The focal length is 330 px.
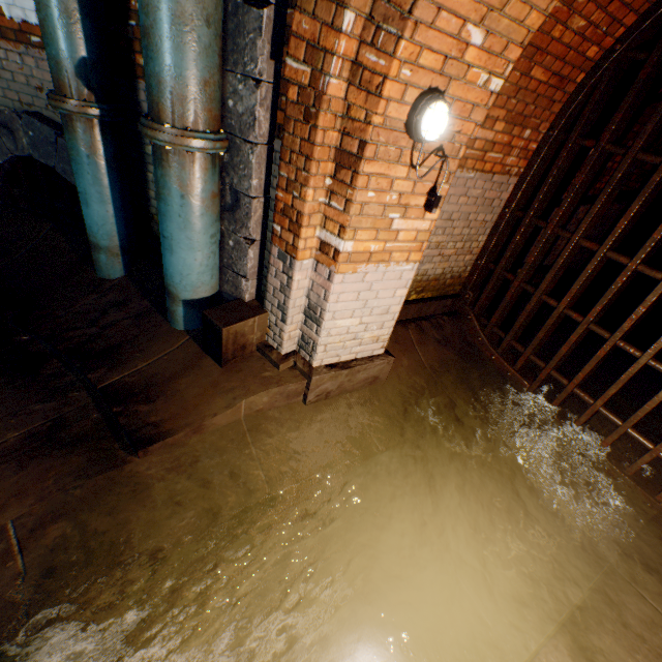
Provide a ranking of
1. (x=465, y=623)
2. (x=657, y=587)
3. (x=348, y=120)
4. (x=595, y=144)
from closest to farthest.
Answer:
(x=348, y=120)
(x=465, y=623)
(x=657, y=587)
(x=595, y=144)

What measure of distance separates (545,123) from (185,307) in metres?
4.26

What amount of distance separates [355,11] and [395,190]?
39.0 inches

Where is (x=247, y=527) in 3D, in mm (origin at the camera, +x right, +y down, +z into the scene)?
(-630, 1483, 2504)

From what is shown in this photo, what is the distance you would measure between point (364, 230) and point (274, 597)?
262 cm

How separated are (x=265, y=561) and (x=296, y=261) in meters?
2.23

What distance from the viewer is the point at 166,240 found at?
288cm

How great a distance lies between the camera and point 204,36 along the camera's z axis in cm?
212

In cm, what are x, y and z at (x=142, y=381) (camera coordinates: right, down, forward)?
(-169, 45, 296)

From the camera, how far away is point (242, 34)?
7.12 feet

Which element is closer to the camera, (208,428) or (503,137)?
(208,428)

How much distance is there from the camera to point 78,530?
215 cm

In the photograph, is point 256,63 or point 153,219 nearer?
point 256,63

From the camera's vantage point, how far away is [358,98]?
200cm

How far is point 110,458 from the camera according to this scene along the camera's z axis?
8.17ft

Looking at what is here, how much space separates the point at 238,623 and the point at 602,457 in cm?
392

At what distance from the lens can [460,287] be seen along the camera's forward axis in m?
4.88

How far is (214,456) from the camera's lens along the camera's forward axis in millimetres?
2717

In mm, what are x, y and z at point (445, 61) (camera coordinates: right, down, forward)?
(659, -1554, 1909)

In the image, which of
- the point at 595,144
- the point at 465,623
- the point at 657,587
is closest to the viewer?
the point at 465,623

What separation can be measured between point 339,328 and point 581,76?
137 inches

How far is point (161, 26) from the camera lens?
6.68 feet

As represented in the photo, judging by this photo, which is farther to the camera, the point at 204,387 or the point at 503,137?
the point at 503,137
